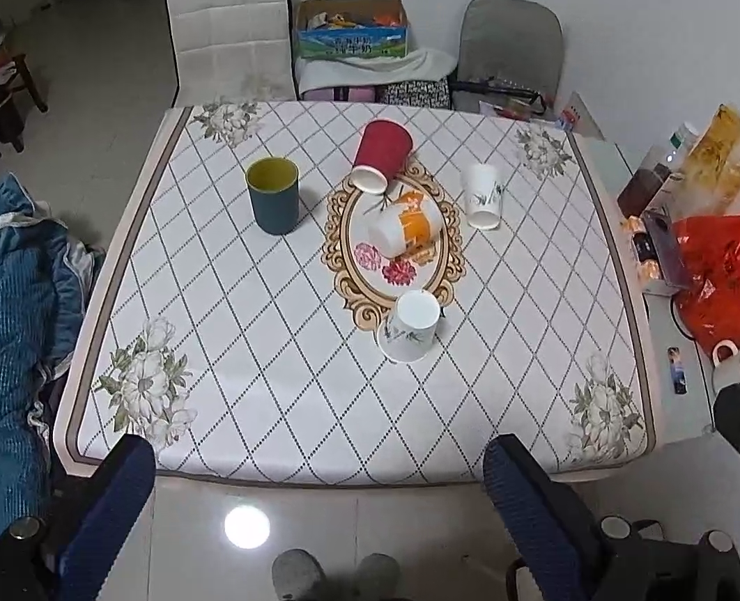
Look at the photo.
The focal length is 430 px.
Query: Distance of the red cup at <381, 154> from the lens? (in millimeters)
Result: It's roughly 649 mm from the lens.
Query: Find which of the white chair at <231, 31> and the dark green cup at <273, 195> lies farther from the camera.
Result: The white chair lies farther out.
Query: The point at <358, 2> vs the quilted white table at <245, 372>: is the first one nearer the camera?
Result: nope
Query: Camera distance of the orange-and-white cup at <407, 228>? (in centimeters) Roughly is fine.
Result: The camera is 58 cm from the orange-and-white cup at <407, 228>.
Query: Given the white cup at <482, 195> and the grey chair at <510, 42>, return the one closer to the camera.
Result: The white cup is in front.
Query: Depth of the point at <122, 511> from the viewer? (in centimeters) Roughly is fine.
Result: I'd estimate 8 cm.
